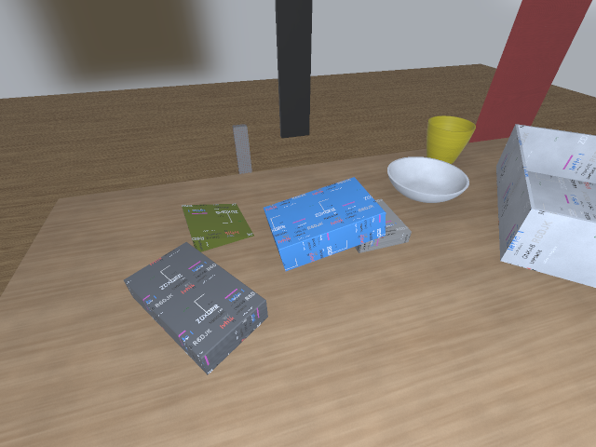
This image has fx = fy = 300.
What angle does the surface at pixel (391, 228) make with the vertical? 90°
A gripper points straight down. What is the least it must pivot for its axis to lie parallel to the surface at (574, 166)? 0°
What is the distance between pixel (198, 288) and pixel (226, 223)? 11.8 centimetres
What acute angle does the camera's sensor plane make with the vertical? 39°
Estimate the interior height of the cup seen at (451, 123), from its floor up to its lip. 5.7 centimetres
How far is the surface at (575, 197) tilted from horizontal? 0°
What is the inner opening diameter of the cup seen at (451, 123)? 6.7 centimetres
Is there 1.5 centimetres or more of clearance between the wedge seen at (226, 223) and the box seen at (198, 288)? no
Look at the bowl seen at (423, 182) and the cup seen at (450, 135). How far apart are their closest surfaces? 4.0 centimetres
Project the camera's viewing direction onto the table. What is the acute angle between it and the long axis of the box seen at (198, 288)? 50°
